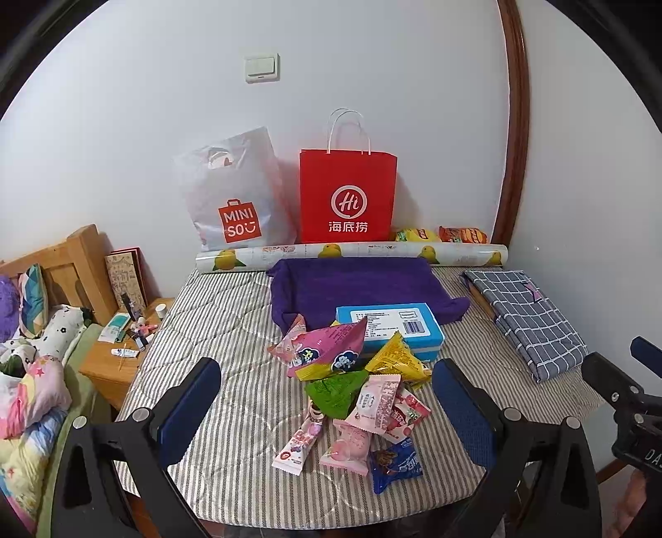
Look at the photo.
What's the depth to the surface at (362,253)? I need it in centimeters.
59.5cm
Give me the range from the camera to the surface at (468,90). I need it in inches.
20.1in
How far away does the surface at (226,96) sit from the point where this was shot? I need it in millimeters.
495mm
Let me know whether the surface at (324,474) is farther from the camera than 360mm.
no
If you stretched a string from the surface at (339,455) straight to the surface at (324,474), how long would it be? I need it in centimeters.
3.6cm
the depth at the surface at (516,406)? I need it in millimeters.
289mm
